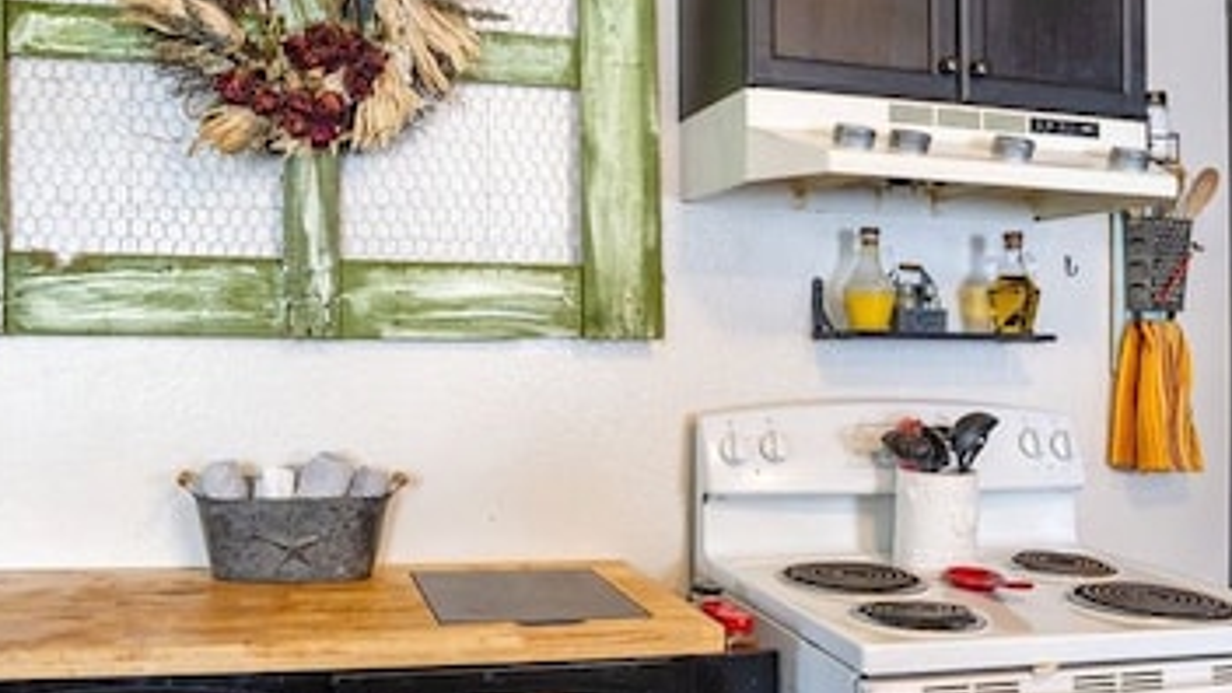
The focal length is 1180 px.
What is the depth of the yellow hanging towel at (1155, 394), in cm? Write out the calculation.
Edges: (1156, 318), (1155, 474)
Real size: about 32.9 cm
Apparent size = sqrt((1156 - 1155)^2 + (474 - 318)^2) = 156 px
Depth = focal length * real size / apparent size = 1180 * 32.9 / 156 = 248.9 cm
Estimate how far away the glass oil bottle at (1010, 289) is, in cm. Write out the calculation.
Edges: (1013, 230), (1013, 336)
Real size: about 21.5 cm
Apparent size = 336 - 230 = 106 px
Depth = focal length * real size / apparent size = 1180 * 21.5 / 106 = 239.3 cm
